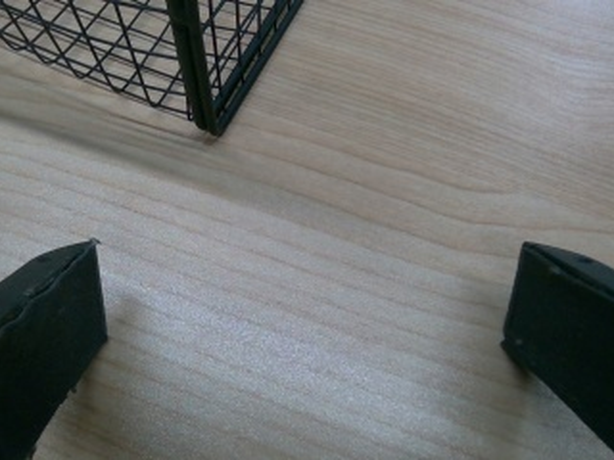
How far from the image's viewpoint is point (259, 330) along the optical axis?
97 millimetres

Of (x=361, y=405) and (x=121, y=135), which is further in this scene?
(x=121, y=135)

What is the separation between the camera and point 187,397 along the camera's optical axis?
3.49 inches

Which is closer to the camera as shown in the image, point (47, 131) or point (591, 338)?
point (591, 338)

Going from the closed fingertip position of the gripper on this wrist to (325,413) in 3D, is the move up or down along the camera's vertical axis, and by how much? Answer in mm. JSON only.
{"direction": "down", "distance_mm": 33}

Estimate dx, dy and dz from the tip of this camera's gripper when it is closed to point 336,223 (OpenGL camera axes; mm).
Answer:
(9, 8, 2)

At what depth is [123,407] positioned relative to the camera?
8.7 cm

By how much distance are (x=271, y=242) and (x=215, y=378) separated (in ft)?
0.12

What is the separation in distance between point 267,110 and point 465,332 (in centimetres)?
8.1

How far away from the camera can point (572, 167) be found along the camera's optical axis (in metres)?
0.12

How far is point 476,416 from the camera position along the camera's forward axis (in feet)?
0.30

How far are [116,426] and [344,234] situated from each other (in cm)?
6.9

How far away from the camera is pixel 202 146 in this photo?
11.8 cm

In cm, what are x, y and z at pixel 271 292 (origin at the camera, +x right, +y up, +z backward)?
(-0.9, -1.5, -10.1)

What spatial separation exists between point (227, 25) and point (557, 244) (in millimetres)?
121

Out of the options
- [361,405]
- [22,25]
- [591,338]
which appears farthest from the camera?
[22,25]

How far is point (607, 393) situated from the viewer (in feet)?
0.23

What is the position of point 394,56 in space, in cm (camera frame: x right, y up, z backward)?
(2.8, 5.7, -14.0)

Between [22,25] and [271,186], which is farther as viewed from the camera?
[22,25]

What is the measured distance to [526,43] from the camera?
14.7 cm

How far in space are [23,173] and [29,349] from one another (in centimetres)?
7.5

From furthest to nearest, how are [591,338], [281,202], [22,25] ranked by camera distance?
1. [22,25]
2. [281,202]
3. [591,338]

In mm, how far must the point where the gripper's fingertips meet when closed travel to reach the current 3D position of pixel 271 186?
20

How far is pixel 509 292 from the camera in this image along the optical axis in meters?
0.11

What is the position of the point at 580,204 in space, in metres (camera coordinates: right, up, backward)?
(0.073, 0.007, -0.119)

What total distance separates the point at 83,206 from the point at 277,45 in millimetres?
81

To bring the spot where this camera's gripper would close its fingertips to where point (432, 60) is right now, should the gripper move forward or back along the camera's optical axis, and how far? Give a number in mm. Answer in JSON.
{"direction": "forward", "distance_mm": 28}
